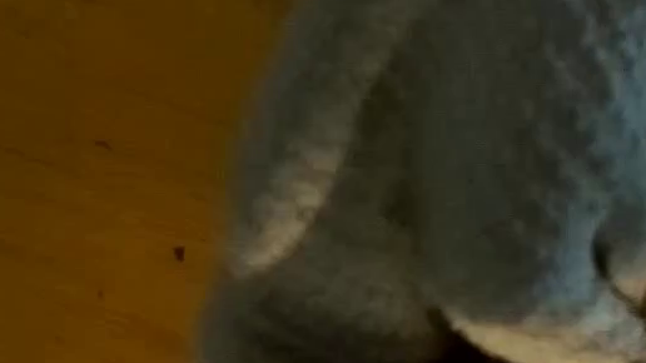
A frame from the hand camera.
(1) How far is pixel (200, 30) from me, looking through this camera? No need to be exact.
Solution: Approximately 28 centimetres.
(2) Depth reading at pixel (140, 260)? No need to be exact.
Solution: That's 29 centimetres.
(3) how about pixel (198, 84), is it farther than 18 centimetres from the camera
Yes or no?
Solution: Yes
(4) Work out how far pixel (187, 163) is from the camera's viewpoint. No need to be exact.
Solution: 29 centimetres or so.
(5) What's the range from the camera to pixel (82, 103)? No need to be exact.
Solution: Estimated at 29 centimetres.
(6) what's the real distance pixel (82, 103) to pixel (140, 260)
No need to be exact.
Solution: They're about 5 centimetres apart.
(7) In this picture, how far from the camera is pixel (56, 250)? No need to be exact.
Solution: Its depth is about 29 centimetres.
